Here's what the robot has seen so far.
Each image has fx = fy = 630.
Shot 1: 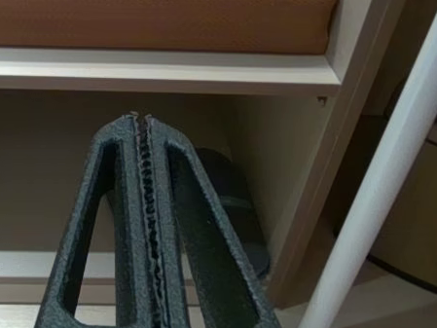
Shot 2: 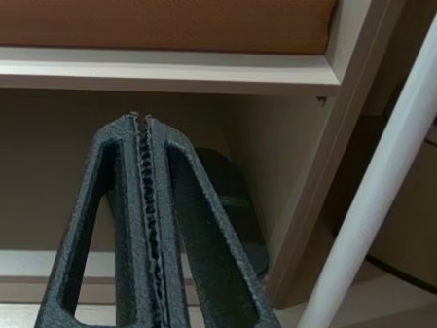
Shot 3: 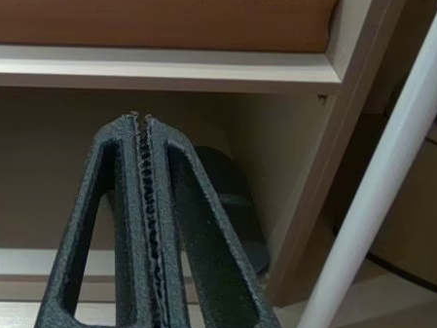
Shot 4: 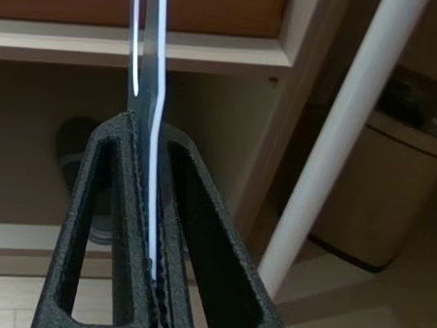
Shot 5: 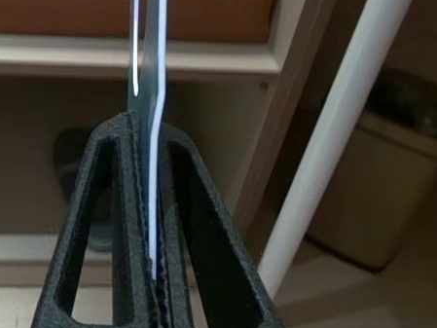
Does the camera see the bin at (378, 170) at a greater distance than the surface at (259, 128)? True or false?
True
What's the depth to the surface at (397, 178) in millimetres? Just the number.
1076
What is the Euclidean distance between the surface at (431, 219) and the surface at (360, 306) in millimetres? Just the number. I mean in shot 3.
177
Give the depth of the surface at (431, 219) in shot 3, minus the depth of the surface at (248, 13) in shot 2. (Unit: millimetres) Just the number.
324
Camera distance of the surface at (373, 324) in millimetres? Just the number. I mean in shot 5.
1109
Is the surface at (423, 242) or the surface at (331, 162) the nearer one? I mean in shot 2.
surface at (331, 162)
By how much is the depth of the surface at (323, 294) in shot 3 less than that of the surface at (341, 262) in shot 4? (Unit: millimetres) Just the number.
298
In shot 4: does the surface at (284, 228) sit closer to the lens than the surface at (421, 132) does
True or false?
True
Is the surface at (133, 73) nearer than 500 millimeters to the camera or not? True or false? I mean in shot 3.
False
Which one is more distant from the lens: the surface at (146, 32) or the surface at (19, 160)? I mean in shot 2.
surface at (19, 160)
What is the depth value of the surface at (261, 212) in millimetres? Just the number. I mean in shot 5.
1178
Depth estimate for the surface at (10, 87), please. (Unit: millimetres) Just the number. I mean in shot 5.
1226
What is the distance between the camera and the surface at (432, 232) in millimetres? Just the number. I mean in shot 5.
1312
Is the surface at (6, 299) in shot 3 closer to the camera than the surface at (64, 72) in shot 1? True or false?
False
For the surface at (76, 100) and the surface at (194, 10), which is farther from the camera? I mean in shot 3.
surface at (76, 100)
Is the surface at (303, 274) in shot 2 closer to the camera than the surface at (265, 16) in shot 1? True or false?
False
